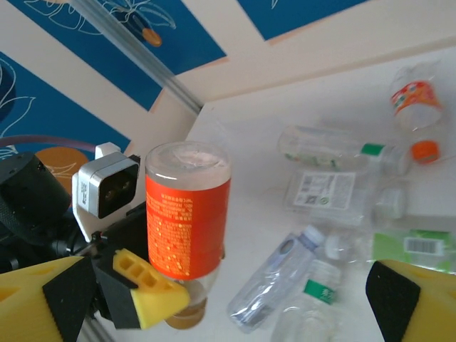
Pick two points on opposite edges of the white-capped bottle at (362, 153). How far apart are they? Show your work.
True size: about 20.6 cm
Edge pixels: (278, 143), (410, 159)
Size in pixels = sqrt((410 - 278)^2 + (159 - 143)^2) = 133 px
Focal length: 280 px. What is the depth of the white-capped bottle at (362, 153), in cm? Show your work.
Depth = focal length * true size / size in pixels = 280 * 20.6 / 133 = 43.4 cm
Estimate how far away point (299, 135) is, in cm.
48.9
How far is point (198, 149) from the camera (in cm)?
18.8
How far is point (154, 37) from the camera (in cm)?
76.6
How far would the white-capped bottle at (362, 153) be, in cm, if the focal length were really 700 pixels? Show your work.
Depth = focal length * true size / size in pixels = 700 * 20.6 / 133 = 108.4 cm
